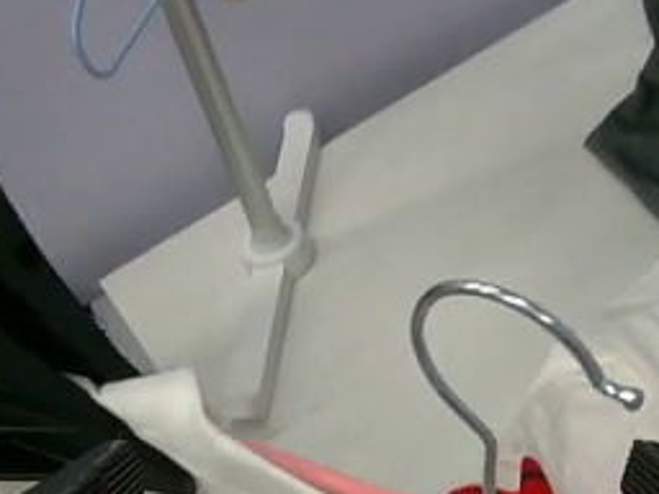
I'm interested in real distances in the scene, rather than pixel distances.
- pixel column 155, row 117–pixel column 21, row 459 distance: 65.0 cm
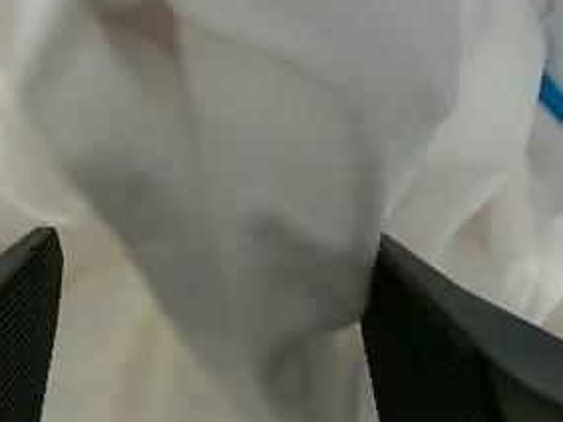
- pixel column 213, row 18–pixel column 142, row 204 distance: 3.4 cm
